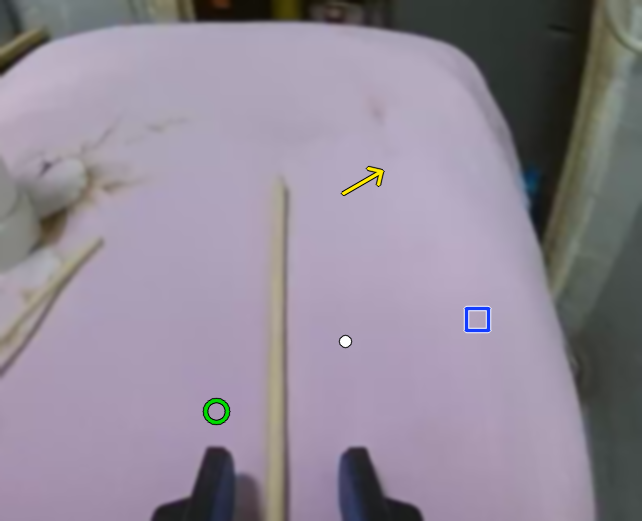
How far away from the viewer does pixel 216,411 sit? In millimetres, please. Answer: About 145 mm.
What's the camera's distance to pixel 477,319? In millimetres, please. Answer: About 163 mm.
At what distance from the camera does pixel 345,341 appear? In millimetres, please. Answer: About 160 mm.
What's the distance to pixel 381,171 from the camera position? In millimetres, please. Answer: About 238 mm.
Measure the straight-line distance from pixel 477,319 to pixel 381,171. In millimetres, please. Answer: About 101 mm.
